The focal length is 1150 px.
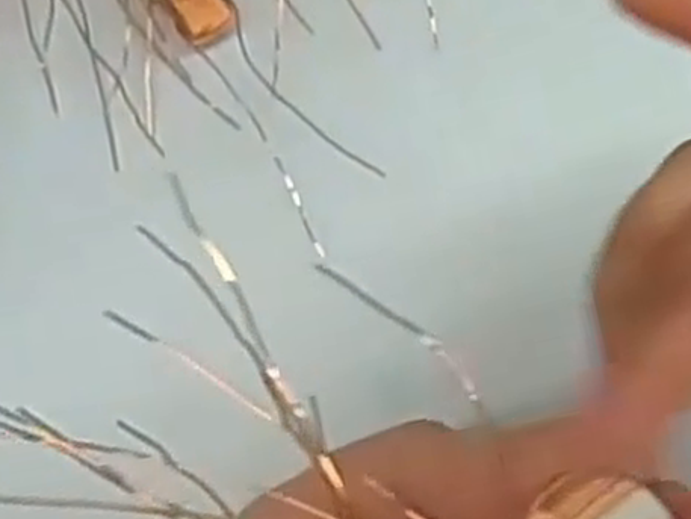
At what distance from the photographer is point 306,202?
320mm

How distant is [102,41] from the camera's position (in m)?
0.338

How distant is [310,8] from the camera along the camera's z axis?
329mm

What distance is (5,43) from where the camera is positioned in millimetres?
336

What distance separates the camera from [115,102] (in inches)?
13.25

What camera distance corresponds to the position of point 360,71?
32.8cm

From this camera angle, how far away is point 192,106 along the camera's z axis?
334mm

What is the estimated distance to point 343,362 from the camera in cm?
31.1

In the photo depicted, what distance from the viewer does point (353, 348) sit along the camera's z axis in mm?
312
